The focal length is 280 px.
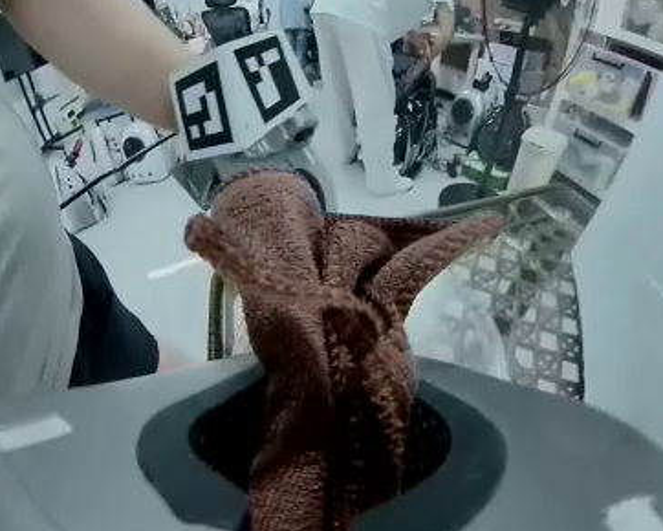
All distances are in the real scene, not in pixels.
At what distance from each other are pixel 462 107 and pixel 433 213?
1830mm

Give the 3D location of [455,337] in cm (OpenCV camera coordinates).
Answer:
(12.8, 7.9, 27.8)

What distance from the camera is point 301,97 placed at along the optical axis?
18.5 cm

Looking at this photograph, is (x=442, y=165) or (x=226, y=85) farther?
(x=442, y=165)

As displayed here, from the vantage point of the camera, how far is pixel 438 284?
324 mm

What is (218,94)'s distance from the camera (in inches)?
5.40

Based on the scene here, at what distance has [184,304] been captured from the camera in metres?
1.105

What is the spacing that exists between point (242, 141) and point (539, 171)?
1.586 m

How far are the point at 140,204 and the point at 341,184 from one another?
1.299m

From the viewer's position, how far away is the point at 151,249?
50.75 inches

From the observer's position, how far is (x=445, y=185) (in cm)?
156.5

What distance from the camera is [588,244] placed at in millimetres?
258

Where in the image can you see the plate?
(478,317)

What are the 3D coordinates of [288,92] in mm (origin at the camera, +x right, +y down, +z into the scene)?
(-32, -123, 171)

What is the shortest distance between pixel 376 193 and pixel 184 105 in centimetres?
146.4

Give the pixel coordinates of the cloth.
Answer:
[326, 352]

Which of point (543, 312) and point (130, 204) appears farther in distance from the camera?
point (130, 204)

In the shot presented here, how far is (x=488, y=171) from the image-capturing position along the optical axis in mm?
1228

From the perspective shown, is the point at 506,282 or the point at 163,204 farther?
the point at 163,204
